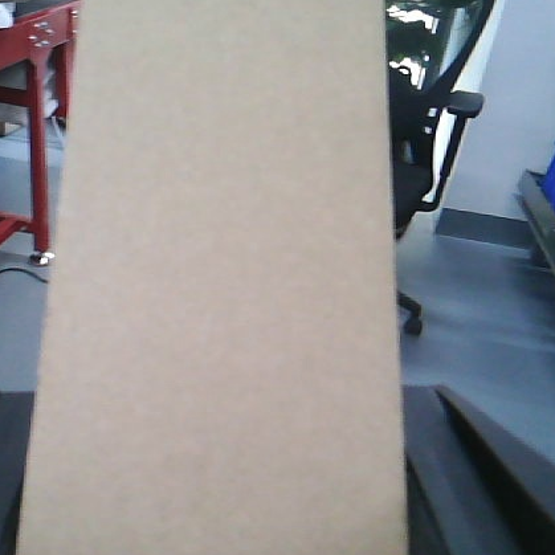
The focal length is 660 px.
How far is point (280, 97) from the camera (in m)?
0.087
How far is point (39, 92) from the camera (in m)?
1.886
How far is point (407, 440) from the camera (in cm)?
8.7
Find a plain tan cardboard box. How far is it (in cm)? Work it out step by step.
Position in the image: (216, 443)
Opposite edges: (52, 274), (392, 274)
Apparent size = 392 - 52 = 340 px
True size ≈ 4.2 cm
Depth = focal length * true size / apparent size = 660 * 4.2 / 340 = 8.2 cm
